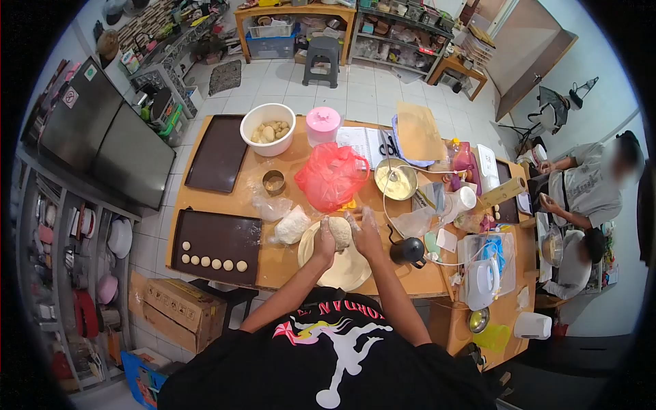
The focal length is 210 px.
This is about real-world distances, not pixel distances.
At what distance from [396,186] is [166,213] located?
5.829 ft

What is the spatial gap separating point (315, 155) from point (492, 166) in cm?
84.4

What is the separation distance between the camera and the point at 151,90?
1.061m

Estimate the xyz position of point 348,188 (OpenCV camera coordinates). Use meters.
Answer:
(0.053, -0.086, 0.725)

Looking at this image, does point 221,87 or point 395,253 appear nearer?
point 395,253

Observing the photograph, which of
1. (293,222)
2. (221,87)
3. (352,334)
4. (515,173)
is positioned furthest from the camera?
(221,87)

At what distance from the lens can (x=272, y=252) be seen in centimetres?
70.0

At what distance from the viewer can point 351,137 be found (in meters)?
0.841

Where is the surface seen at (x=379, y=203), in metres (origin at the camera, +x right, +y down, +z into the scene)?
(0.174, -0.036, 0.775)

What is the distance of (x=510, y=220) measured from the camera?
0.843 meters

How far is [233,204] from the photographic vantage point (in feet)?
2.368

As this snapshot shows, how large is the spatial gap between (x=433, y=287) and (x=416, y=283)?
0.073m

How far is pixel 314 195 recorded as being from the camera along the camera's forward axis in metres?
0.715

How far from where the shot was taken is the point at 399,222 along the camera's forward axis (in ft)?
2.348

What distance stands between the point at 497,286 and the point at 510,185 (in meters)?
0.378

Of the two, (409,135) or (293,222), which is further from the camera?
(409,135)

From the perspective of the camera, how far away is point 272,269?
0.683 meters

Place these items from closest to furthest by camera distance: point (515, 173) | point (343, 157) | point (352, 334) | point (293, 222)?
point (352, 334) → point (293, 222) → point (343, 157) → point (515, 173)

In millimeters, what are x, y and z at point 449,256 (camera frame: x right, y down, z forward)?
(475, 177, 748)

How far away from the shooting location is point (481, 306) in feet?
1.905

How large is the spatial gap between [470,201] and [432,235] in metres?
0.208

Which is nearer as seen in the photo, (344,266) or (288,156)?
(344,266)

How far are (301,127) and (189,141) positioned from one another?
1432 mm
